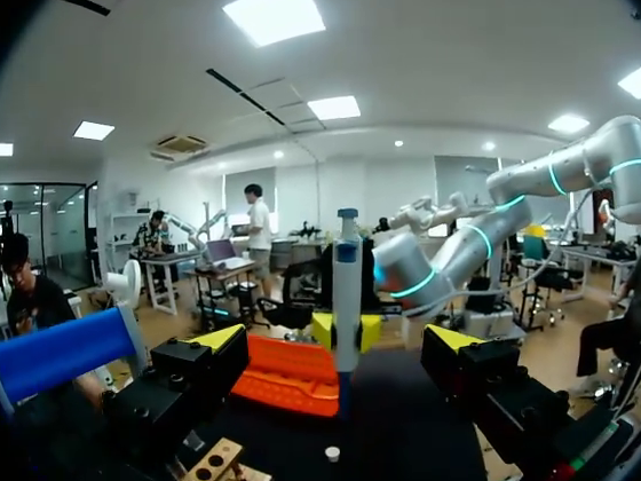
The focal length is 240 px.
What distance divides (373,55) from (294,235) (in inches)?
137.36

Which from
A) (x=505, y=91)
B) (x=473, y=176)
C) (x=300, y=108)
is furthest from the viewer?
(x=473, y=176)

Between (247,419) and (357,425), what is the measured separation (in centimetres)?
21.3

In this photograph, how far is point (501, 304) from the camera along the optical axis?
174.5 cm

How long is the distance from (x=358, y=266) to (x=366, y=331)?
5.7cm

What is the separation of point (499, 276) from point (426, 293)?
213.3cm

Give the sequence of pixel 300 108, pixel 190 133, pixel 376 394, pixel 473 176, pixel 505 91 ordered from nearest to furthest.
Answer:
pixel 376 394, pixel 505 91, pixel 300 108, pixel 190 133, pixel 473 176

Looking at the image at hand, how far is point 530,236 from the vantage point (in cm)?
175.4

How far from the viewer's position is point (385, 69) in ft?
6.296

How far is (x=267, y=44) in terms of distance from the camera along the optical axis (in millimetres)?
1478

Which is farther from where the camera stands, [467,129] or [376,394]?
[467,129]

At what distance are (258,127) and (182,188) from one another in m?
2.884

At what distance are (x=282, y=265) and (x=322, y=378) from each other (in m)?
4.976

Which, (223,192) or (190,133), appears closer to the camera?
(190,133)

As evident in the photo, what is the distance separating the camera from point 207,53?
1444 millimetres

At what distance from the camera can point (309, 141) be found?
3.970 meters

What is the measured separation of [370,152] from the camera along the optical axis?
4701 mm

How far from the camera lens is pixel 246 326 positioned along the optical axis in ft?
8.164

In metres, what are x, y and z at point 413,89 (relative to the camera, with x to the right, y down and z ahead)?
(1.061, -1.756, 2.281)

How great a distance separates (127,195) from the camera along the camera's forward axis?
3.433 m

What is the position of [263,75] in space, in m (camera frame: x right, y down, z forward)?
(-0.590, -1.654, 1.983)

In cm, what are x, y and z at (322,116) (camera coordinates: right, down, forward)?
(0.8, -172.9, 307.8)
